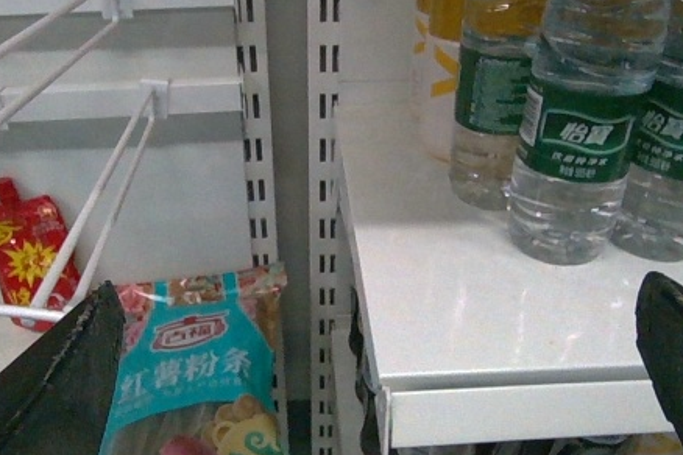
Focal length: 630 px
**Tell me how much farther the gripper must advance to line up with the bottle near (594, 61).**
About 23.6cm.

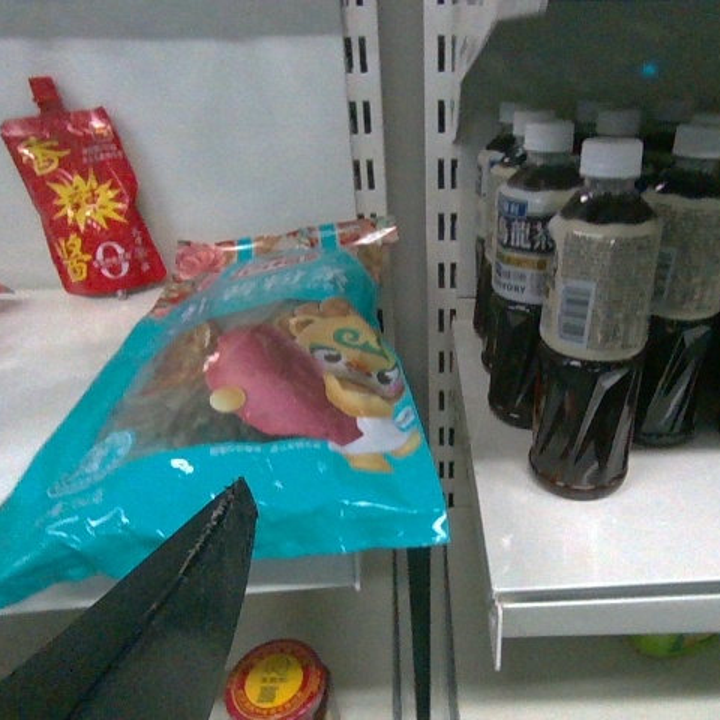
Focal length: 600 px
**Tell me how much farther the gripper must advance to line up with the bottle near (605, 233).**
About 22.0cm.

